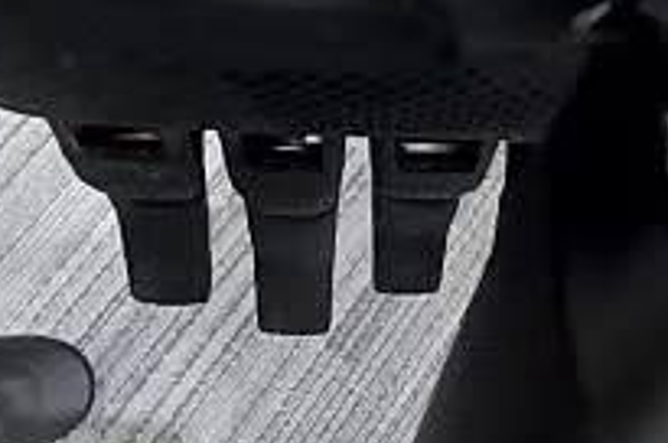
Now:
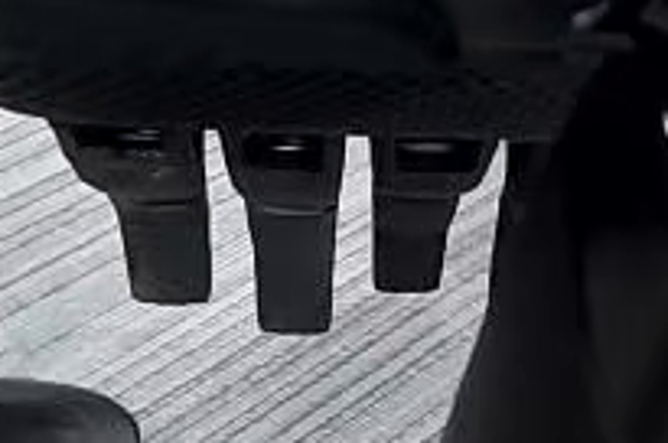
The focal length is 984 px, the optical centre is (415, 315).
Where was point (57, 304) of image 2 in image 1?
out of view
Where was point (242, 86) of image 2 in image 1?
on the gripper
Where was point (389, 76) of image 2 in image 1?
on the gripper
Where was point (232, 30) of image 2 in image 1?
on the gripper
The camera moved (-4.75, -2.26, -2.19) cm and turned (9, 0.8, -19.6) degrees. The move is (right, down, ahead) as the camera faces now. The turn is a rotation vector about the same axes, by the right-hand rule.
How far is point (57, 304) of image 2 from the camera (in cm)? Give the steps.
Match in image 1: out of view, so can't triangulate
Depth ~ 60.5 cm
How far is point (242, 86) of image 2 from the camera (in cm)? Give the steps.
Match in image 1: it moves with the camera, so can't triangulate
Depth ~ 8.0 cm
